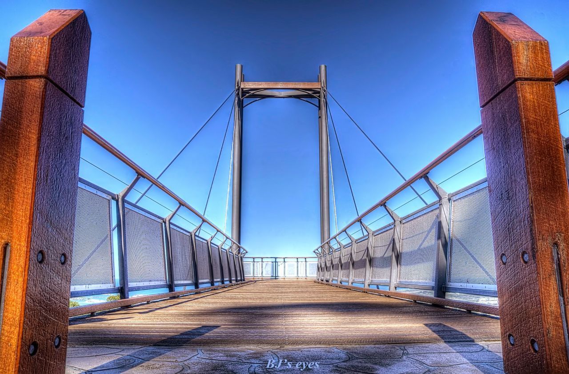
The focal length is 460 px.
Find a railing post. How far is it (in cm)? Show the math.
Pixel: (441, 237)
Opposite edges: (434, 181), (442, 297)
Size in pixels = sqrt((442 - 434)**2 + (297 - 181)**2) = 116 px
Physical size ~ 111.7 cm
Depth = focal length * physical size / size in pixels = 460 * 111.7 / 116 = 442.9 cm
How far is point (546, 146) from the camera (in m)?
1.778
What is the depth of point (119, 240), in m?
4.331
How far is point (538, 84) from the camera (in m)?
1.817
